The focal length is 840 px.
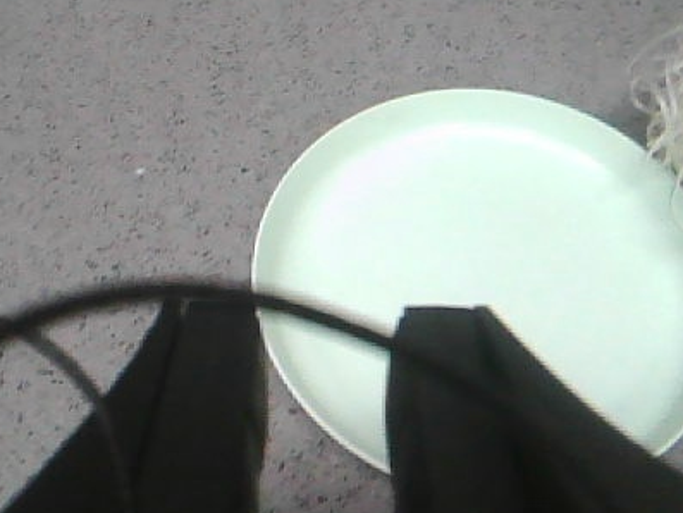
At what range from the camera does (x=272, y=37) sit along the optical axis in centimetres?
43.1

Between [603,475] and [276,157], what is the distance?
0.33 meters

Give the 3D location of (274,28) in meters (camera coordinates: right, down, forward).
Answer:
(-0.035, -0.120, 0.433)

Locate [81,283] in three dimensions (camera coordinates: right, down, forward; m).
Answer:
(-0.110, 0.011, 0.359)

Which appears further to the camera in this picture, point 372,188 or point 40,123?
point 40,123

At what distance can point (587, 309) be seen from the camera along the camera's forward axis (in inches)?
13.48

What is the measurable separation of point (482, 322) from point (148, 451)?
44 millimetres

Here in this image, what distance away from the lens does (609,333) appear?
0.34 metres

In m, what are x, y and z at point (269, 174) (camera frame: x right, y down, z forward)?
(-0.033, -0.037, 0.384)

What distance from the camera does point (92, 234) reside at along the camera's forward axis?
37.1cm

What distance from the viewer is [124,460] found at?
0.08m

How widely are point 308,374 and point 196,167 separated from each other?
11.9 cm

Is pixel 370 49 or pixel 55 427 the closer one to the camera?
pixel 55 427

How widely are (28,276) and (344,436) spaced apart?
0.510 ft

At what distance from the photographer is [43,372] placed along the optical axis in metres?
0.34

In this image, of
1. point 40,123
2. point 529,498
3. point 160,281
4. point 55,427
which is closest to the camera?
point 529,498

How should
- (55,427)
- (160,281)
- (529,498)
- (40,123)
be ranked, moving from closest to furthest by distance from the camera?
(529,498)
(55,427)
(160,281)
(40,123)

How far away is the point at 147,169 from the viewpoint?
0.39 metres

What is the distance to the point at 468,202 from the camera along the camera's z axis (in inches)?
14.53

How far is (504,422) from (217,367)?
3.1cm

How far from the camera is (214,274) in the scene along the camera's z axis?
358mm

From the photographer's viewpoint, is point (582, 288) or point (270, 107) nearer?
point (582, 288)

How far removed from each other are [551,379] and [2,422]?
11.09 inches
